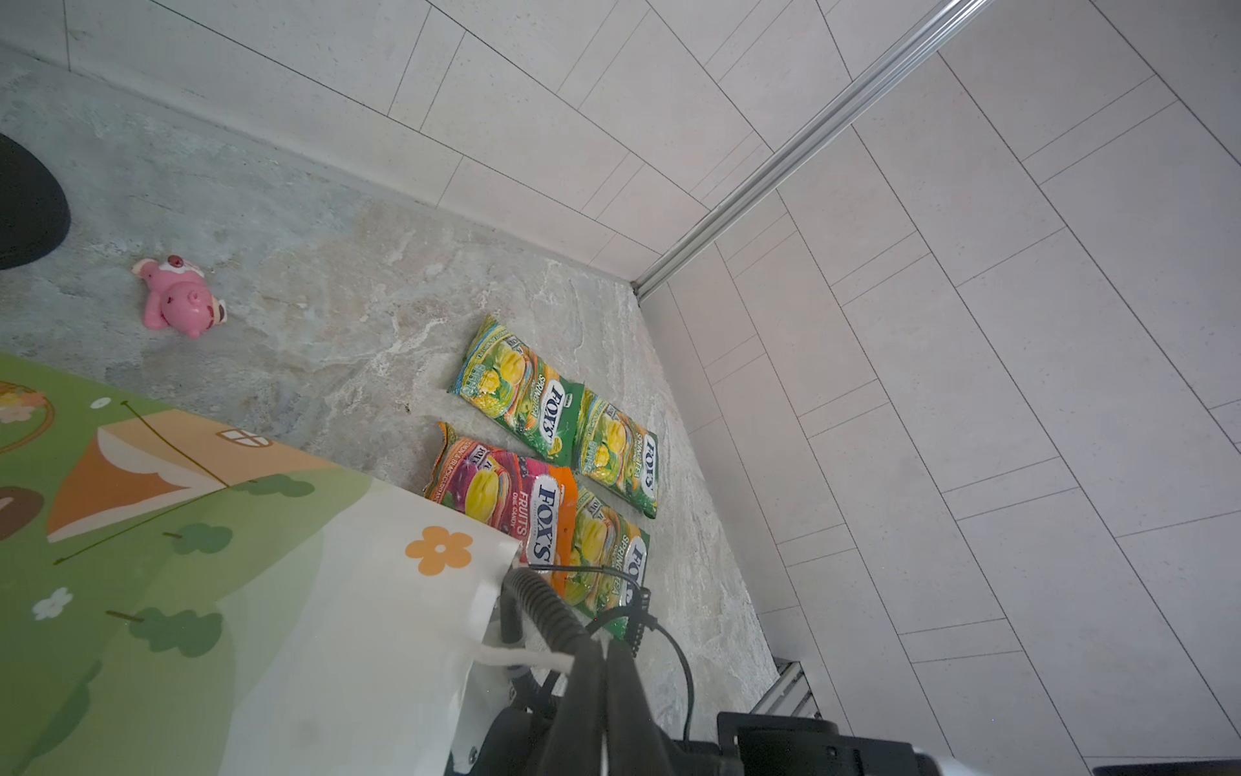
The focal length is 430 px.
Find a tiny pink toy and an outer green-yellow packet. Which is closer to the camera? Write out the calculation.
Tiny pink toy: pixel (183, 305), depth ≈ 32.2 cm
Outer green-yellow packet: pixel (510, 383), depth ≈ 52.5 cm
Depths: 32.2 < 52.5
Closer: tiny pink toy
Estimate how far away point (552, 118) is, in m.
0.552
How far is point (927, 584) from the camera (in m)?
0.628
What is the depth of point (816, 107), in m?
0.683
